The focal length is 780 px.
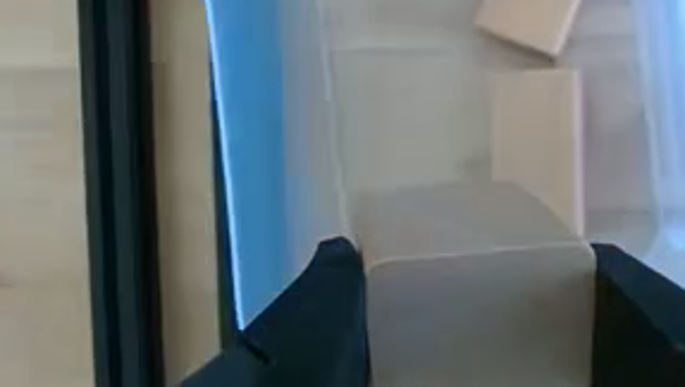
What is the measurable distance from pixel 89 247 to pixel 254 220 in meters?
0.091

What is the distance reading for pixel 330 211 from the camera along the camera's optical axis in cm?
31.1

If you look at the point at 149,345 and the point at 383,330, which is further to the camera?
the point at 149,345

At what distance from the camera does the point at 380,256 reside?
0.098 meters

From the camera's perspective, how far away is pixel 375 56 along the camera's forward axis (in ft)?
0.990

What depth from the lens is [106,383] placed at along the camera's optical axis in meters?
0.325

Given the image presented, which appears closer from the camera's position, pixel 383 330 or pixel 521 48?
pixel 383 330

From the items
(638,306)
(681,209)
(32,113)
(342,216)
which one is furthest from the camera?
(32,113)

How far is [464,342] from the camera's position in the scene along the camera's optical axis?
0.328 feet

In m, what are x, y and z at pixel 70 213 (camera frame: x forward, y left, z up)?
(0.343, 0.116, -0.008)

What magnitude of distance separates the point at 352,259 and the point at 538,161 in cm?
19.4

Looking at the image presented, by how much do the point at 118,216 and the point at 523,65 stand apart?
6.87 inches

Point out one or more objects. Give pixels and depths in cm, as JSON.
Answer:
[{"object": "pale tan block", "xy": [468, 345], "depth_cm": 10.0}]

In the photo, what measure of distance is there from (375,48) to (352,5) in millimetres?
20

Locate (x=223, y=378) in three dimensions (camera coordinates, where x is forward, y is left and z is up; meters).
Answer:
(0.070, 0.010, -0.016)

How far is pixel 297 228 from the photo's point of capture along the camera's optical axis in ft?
1.030

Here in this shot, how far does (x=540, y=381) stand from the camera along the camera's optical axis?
10.2 centimetres

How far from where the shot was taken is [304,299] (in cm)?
8.9
